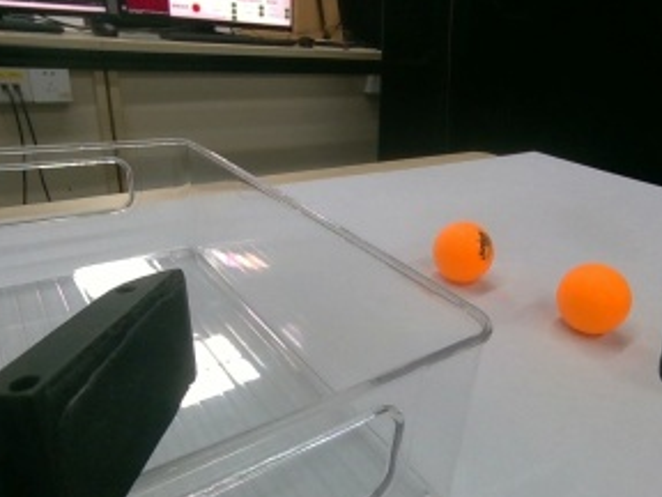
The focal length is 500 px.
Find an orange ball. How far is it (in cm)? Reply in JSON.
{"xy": [463, 254], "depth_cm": 31.5}
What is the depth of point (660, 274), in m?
0.376
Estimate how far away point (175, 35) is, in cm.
160.6
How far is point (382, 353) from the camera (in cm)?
18.4
